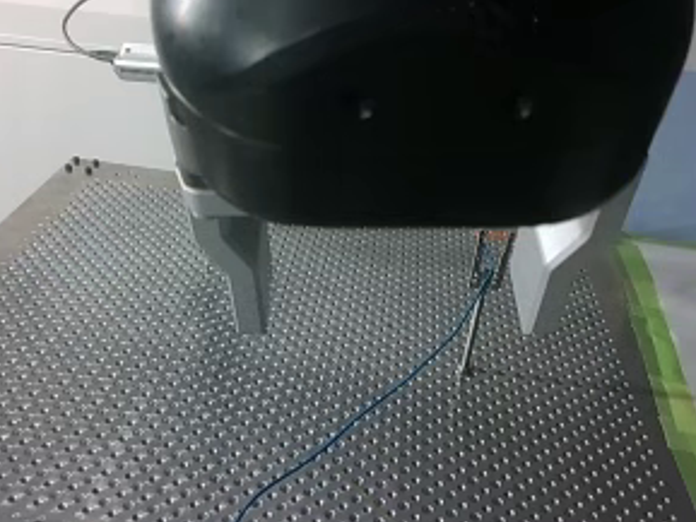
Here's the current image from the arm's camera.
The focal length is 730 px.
what is the distance from camera to the spot at (27, 179) minus the distance to the spot at (410, 335)
Approximately 870mm.
The spot at (326, 253) vs the spot at (75, 318), which is nearer the lens?
The spot at (75, 318).
Depth comparison between the spot at (121, 236) and the spot at (319, 350): which is farther?
The spot at (121, 236).
dist the spot at (75, 318) to the spot at (571, 511)?
Approximately 531mm.
How far would I have to move to get from the spot at (410, 335) to the spot at (319, 350) in a straight line?
Approximately 110mm.
What's the camera's distance to the spot at (571, 511)?
Approximately 617mm.
